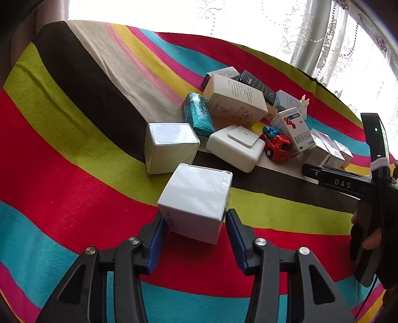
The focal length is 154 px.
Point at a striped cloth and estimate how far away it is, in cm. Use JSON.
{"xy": [74, 148], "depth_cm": 10.4}
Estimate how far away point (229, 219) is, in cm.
10.3
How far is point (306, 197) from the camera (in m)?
0.174
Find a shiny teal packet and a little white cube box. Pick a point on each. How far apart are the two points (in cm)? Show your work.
Shiny teal packet: pixel (199, 118), depth ~ 17.3 cm
Little white cube box: pixel (196, 198), depth ~ 9.2 cm
Offset in the image plane ~ 7.9 cm
Depth offset = 17.3 - 9.2 = 8.1 cm
Total distance = sqrt(offset in the image plane**2 + depth offset**2) = sqrt(7.9**2 + 8.1**2) = 11.3 cm
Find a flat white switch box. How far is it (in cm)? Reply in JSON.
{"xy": [235, 146], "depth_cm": 16.3}
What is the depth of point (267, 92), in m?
0.243
